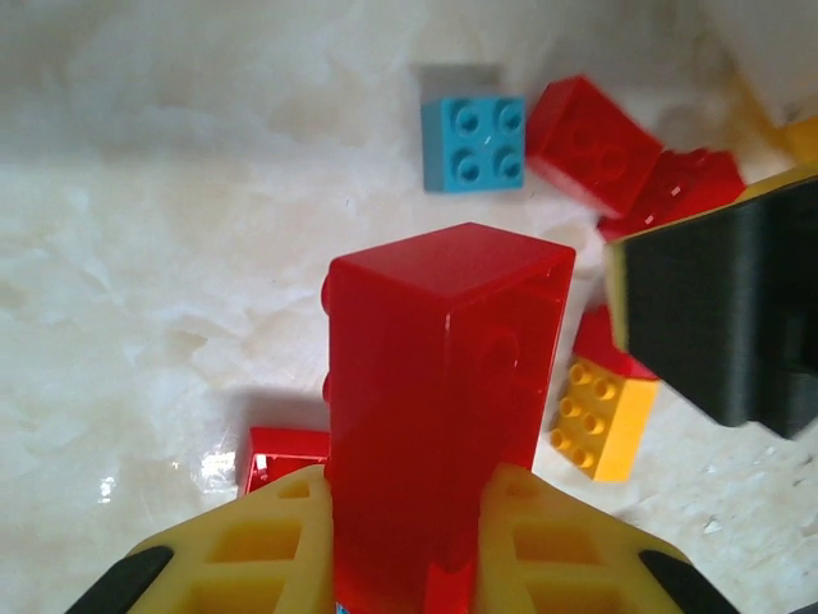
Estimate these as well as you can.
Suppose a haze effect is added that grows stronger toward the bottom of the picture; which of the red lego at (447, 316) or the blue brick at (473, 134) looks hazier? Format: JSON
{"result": "the red lego"}
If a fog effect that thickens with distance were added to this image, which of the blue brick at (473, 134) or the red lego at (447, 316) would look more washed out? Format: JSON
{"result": "the blue brick"}
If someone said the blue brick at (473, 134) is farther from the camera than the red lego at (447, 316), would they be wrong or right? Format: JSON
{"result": "right"}
